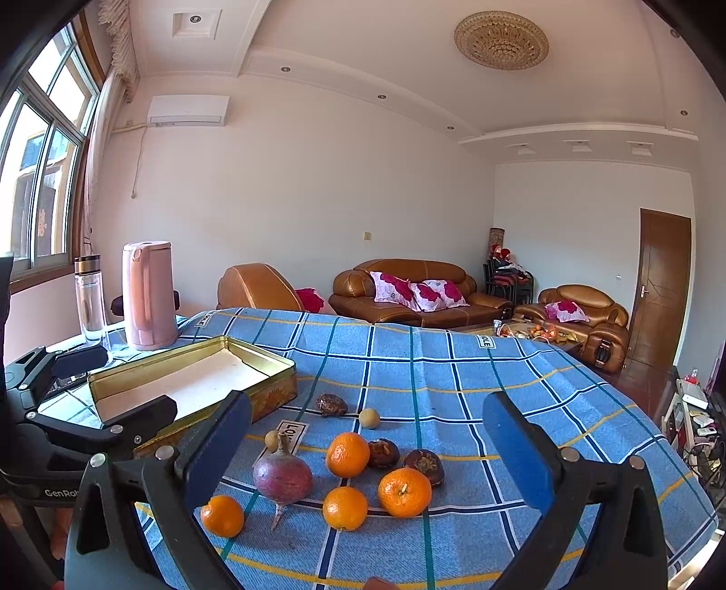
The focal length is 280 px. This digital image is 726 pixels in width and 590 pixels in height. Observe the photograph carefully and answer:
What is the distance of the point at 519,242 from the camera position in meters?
3.876

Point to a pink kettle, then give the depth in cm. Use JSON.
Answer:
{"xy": [148, 295], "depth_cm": 44.1}

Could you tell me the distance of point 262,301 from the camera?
4.509 ft

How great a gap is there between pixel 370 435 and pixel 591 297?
3.745 metres

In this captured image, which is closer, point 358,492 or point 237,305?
point 358,492

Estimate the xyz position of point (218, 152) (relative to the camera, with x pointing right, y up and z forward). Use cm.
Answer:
(-137.6, 149.4, 201.6)

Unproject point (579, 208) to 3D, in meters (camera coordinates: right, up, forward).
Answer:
(3.094, 1.513, 2.967)

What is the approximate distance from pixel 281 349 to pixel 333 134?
288.2cm

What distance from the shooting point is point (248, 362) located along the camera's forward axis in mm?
456

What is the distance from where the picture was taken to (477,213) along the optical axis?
400.1 centimetres

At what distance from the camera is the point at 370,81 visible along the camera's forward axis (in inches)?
85.87

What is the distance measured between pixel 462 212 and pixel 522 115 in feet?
5.785

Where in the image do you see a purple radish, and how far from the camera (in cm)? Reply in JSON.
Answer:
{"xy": [282, 477], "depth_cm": 19.0}

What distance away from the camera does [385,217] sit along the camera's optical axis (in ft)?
10.349

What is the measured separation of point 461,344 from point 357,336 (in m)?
0.204

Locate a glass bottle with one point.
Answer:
(90, 299)

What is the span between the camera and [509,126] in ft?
9.049

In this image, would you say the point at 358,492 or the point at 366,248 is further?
the point at 366,248

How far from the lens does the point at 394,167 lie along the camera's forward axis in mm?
3071

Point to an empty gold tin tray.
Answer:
(277,363)
